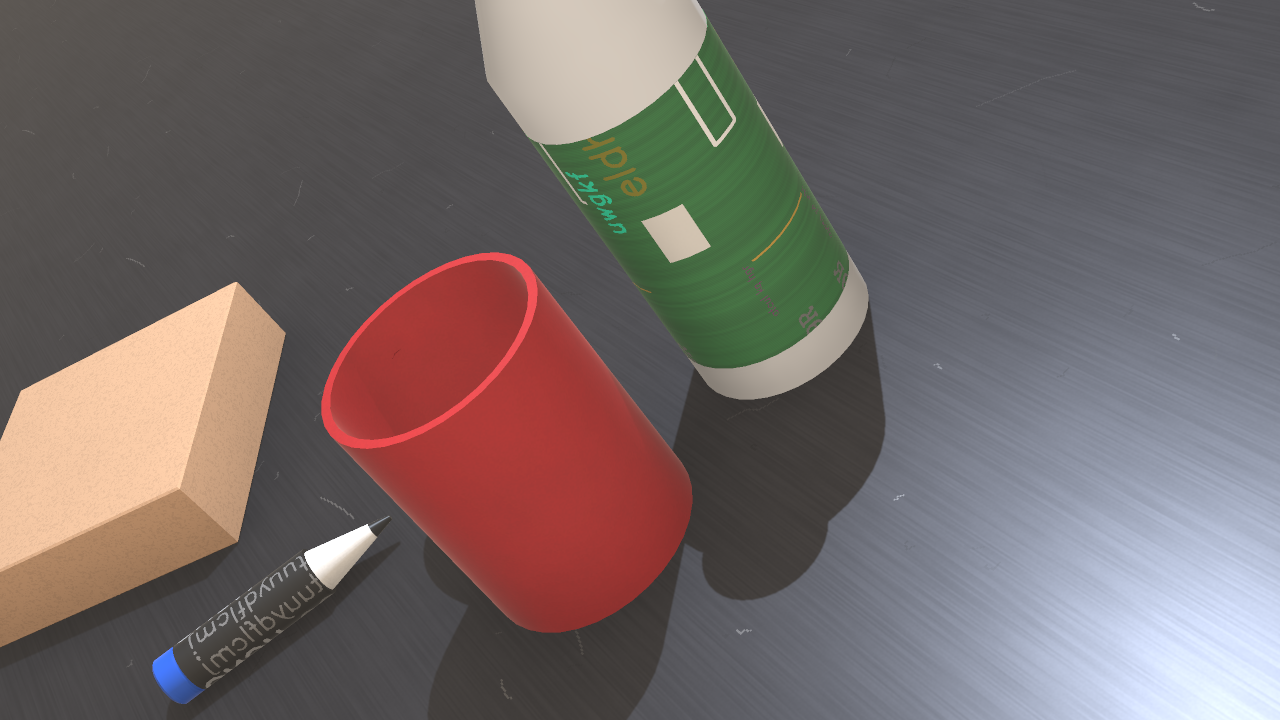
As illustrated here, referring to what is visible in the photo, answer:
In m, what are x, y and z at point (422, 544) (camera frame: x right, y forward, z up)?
(-0.073, 0.520, -0.062)

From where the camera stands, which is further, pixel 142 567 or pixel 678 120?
pixel 142 567

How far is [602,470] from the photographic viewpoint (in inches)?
16.96

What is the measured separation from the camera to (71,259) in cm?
85.7

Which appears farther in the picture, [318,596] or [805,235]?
[318,596]

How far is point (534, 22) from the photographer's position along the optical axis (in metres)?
0.402

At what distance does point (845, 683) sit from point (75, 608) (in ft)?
1.120

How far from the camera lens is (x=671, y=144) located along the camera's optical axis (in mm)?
420

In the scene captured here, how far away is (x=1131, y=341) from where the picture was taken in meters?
0.420

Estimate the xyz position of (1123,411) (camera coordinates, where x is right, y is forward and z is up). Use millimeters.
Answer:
(127, 405, -13)

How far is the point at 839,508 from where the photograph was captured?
43.3 cm

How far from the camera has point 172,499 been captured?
0.562m

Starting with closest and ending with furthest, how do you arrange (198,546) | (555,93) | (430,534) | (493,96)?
(555,93) → (430,534) → (198,546) → (493,96)

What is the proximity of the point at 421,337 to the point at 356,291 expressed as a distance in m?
0.208

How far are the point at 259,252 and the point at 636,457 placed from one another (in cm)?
35.6

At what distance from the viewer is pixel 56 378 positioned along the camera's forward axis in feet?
2.215

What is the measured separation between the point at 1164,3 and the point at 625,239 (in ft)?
0.682
